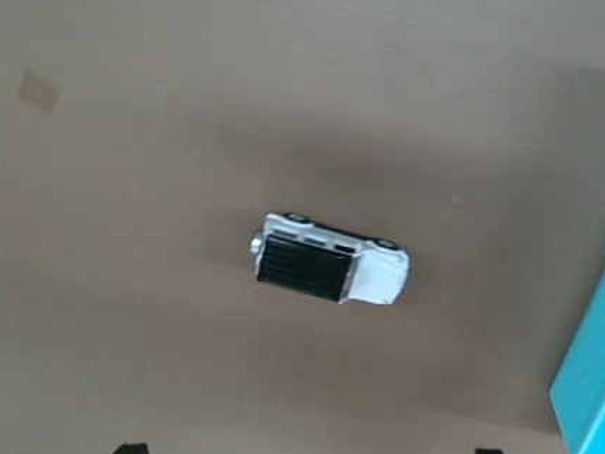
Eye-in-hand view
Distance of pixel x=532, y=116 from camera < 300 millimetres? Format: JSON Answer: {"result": false}
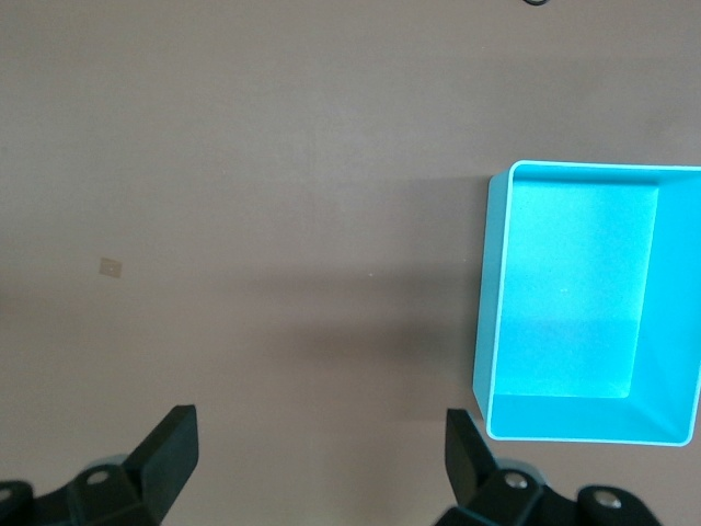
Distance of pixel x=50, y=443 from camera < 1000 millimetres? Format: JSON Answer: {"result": true}
